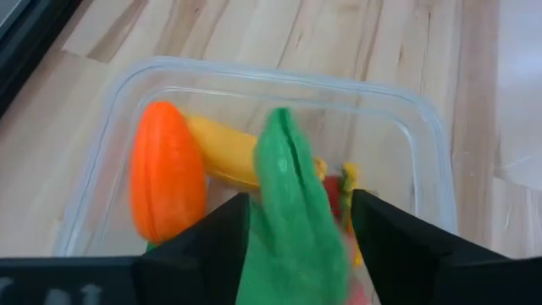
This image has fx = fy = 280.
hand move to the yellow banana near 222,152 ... left by 40 mm, up by 3 mm and forward by 51 mm
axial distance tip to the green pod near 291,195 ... 9 mm
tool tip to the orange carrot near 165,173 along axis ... 21 mm
